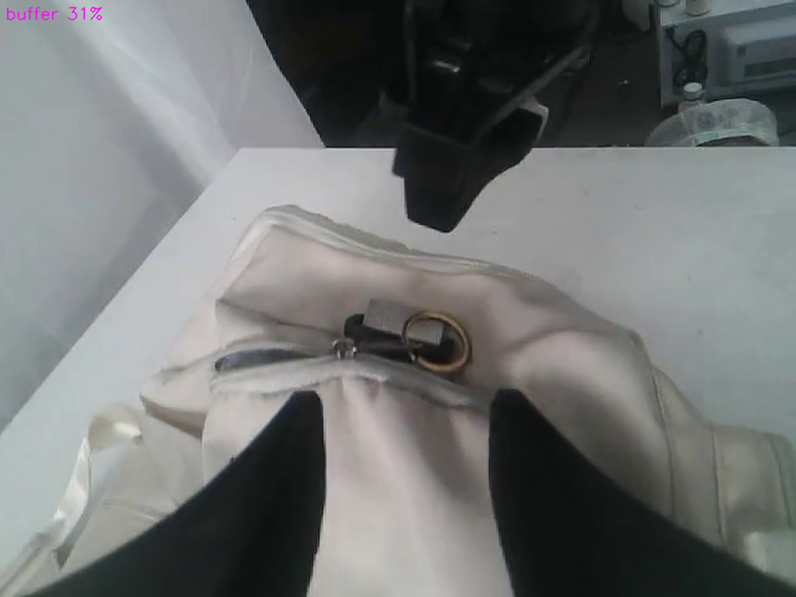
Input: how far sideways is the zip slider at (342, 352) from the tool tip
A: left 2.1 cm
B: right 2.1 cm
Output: A
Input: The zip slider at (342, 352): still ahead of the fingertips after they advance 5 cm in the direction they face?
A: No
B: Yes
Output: B
